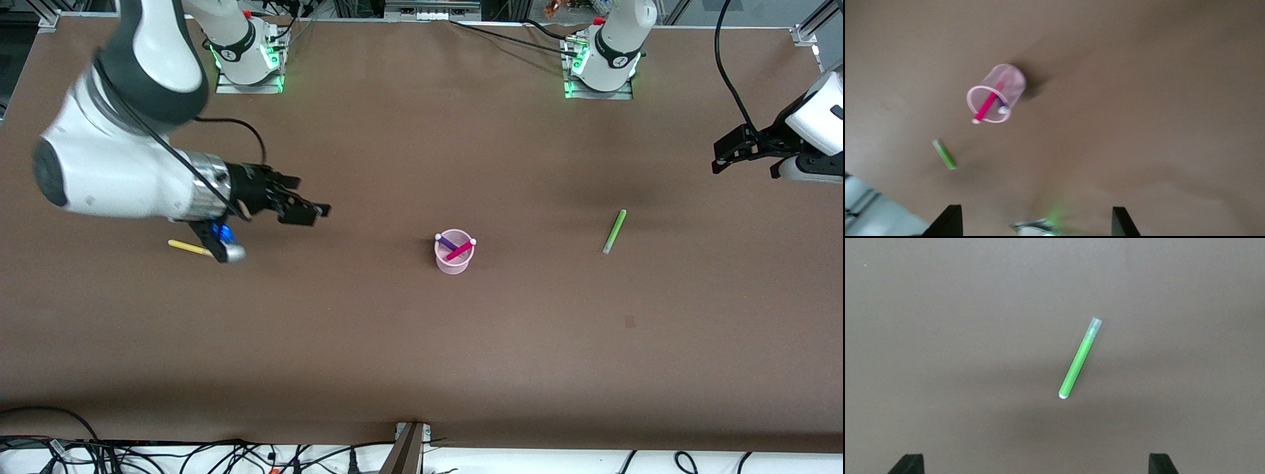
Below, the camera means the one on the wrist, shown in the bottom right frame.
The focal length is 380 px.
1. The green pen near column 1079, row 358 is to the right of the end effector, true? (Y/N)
Y.
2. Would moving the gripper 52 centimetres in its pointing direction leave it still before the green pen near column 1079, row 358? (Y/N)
N.
